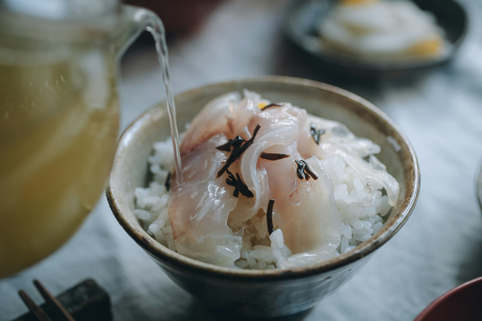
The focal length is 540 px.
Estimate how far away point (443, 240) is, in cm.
26.6
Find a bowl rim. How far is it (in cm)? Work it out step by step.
Location: (274, 273)
Endpoints: (117, 217), (419, 188)
Span in the image = sqrt((419 - 117)**2 + (217 - 188)**2) = 303 px
Physical span ~ 10.4 cm
Distance from the camera = focal length * physical span / span in the image = 540 * 10.4 / 303 = 18.5 cm
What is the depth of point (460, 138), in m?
0.334
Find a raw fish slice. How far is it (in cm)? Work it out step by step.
Location: (204, 208)
Endpoints: (199, 145), (208, 262)
Span in the image = sqrt((208 - 199)**2 + (262 - 145)**2) = 117 px
Physical span ~ 4.5 cm
Distance from the camera = focal length * physical span / span in the image = 540 * 4.5 / 117 = 20.8 cm
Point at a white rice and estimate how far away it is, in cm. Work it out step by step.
Location: (257, 239)
Endpoints: (136, 208), (386, 214)
Span in the image = sqrt((386 - 136)**2 + (214 - 208)**2) = 250 px
Physical span ~ 9.9 cm
Distance from the camera = focal length * physical span / span in the image = 540 * 9.9 / 250 = 21.4 cm
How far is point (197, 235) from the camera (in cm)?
20.0
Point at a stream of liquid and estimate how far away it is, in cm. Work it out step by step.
Location: (167, 83)
Endpoints: (155, 16), (181, 180)
Span in the image = sqrt((181 - 155)**2 + (180 - 16)**2) = 166 px
Physical span ~ 7.0 cm
Distance from the camera = focal length * physical span / span in the image = 540 * 7.0 / 166 = 22.8 cm
